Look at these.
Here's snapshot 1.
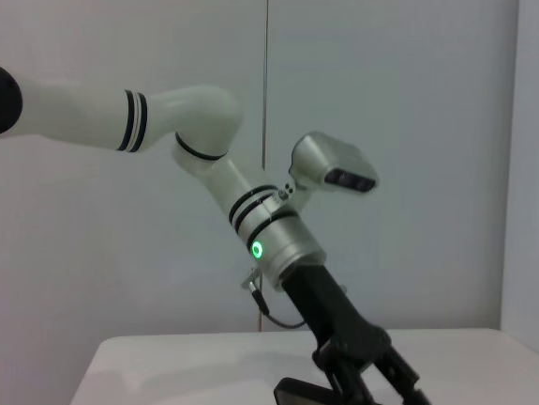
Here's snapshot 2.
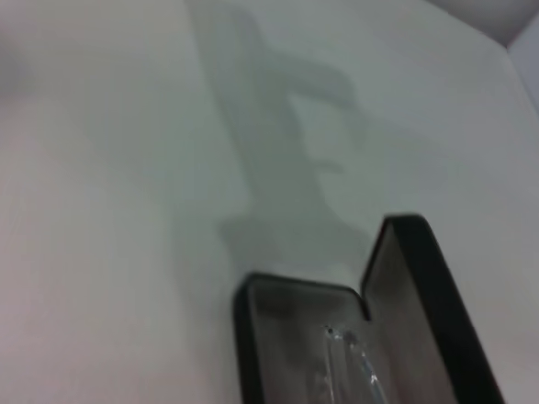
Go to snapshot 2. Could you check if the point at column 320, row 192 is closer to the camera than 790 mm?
yes
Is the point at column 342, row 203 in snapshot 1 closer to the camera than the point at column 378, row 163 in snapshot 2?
no
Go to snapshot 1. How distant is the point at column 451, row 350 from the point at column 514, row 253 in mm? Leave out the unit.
175
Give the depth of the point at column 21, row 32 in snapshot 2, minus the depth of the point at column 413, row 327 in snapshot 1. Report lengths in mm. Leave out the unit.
-594
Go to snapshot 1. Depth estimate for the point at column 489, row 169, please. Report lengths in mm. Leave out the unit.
846
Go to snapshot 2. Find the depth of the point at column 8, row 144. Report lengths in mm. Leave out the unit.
232
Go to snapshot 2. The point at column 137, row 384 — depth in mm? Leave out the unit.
204
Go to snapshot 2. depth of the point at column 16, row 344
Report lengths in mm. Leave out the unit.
191
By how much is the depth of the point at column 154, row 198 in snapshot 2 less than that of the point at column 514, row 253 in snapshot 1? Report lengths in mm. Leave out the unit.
559
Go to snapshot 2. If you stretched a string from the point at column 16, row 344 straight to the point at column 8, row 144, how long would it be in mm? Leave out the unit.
85
